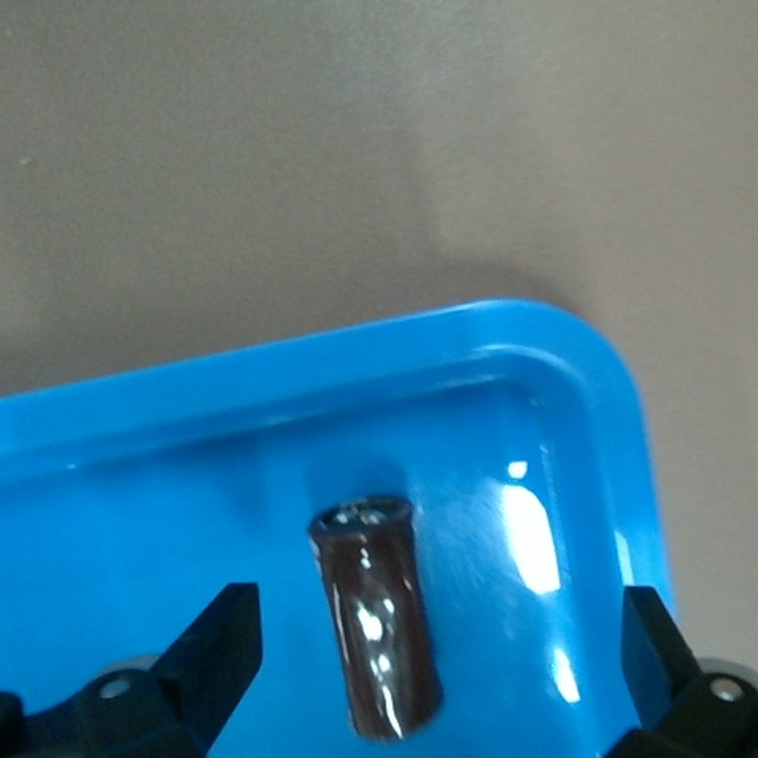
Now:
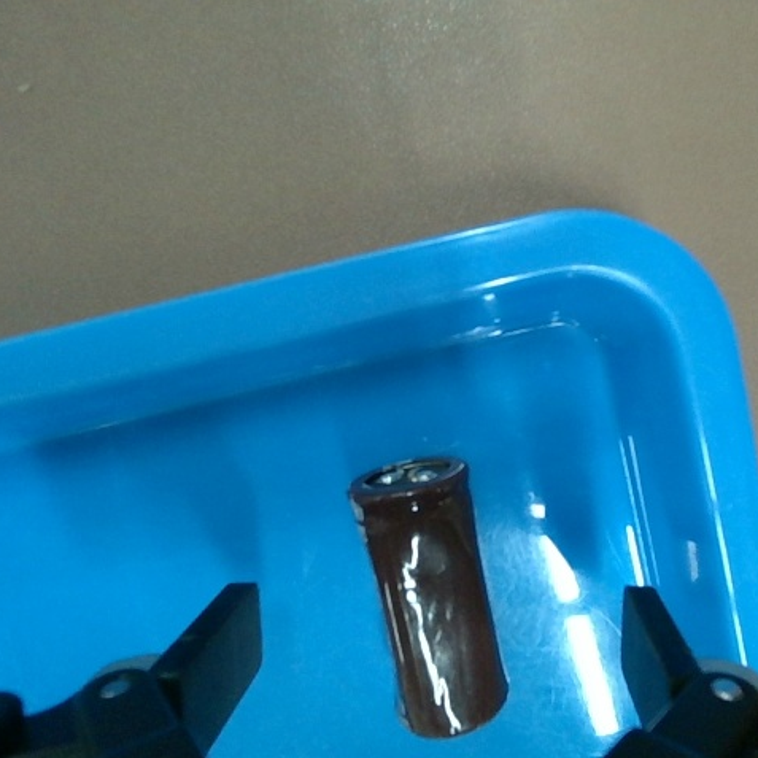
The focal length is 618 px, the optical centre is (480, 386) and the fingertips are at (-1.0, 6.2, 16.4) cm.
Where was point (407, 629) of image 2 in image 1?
[354, 650]
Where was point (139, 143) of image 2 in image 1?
[128, 212]
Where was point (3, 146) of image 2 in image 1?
[6, 213]
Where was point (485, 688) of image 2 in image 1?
[422, 697]
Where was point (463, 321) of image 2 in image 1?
[416, 382]
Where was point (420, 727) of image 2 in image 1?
[365, 734]
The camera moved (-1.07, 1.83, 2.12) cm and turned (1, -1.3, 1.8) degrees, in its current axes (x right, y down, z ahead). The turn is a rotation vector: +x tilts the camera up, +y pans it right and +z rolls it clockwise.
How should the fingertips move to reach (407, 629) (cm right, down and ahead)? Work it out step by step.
Same point in image 1: (354, 650)
Lens distortion: small
Corrected for the turn = (354, 650) rotated by (-1, 1.3, -1.8) degrees = (376, 665)
Disparity in y = 665 − 629 = 36 px
Pixels from centre = 665 − 386 = 279 px
Depth = (focal length × move down − pixels from centre × move ahead) ÷ disparity = (618 × 1.83 − 279 × 2.12) ÷ 36 = (1130.94 − 591.48) ÷ 36 = 539.46 ÷ 36 = 15.0 cm
Right of the camera = (x − centre x) × depth ÷ focal length = (407 − 480) × 15.0 ÷ 618 = -1.8 cm
Down from the camera = (y − centre y) × depth ÷ focal length = (629 − 386) × 15.0 ÷ 618 = 5.9 cm
Offset = (right, down, depth) − fingertips = (-1.8, 5.9, 15.0) − (-1.0, 6.2, 16.4) = (-0.8, -0.3, -1.4) cm
Is that point where the fingertips would close? yes
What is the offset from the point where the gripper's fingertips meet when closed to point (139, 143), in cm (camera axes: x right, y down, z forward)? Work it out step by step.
Same point in image 1: (128, 212)
Lens distortion: small
Corrected for the turn = (128, 212) rotated by (-1, 1.3, -1.8) degrees = (143, 236)
Disparity in y = 236 − 143 = 93 px
Pixels from centre = 236 − 386 = -150 px
Depth = (focal length × move down − pixels from centre × move ahead) ÷ disparity = (618 × 1.83 − (-150) × 2.12) ÷ 93 = (1130.94 − (-318)) ÷ 93 = 1448.94 ÷ 93 = 15.6 cm
Right of the camera = (x − centre x) × depth ÷ focal length = (139 − 480) × 15.6 ÷ 618 = -8.6 cm
Down from the camera = (y − centre y) × depth ÷ focal length = (143 − 386) × 15.6 ÷ 618 = -6.1 cm
Offset = (right, down, depth) − fingertips = (-8.6, -6.1, 15.6) − (-1.0, 6.2, 16.4) = (-7.6, -12.3, -0.8) cm
Is that point where the fingertips would close? no
